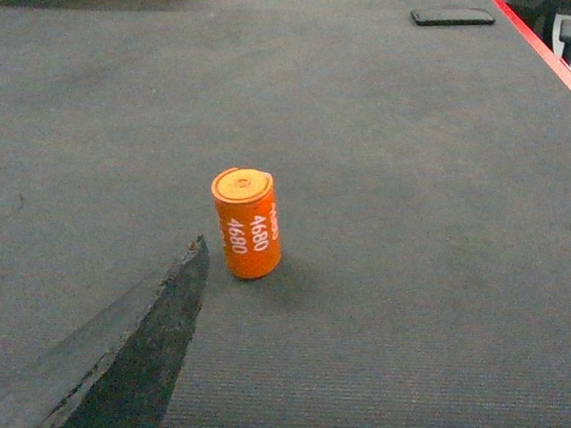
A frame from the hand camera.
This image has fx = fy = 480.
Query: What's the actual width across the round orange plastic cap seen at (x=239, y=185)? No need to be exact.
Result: About 43 millimetres.
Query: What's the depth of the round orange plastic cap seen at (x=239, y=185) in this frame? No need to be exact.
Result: About 361 millimetres.
